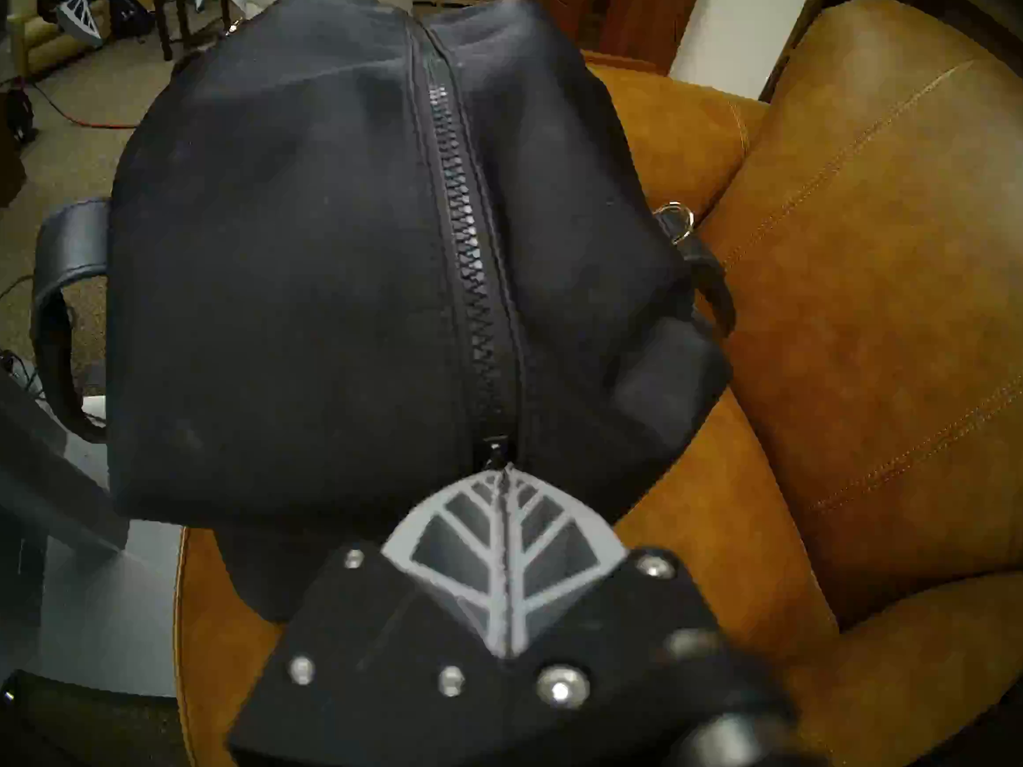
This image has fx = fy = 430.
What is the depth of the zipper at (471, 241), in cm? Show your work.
Actual size ≈ 1.5 cm
Endpoints: (445, 246), (493, 238)
Apparent size = sqrt((493 - 445)^2 + (246 - 238)^2) = 49 px
Distance = focal length * actual size / apparent size = 430 * 1.5 / 49 = 13.2 cm
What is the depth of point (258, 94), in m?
0.14
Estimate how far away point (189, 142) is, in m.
0.13
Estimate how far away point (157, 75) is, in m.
1.84
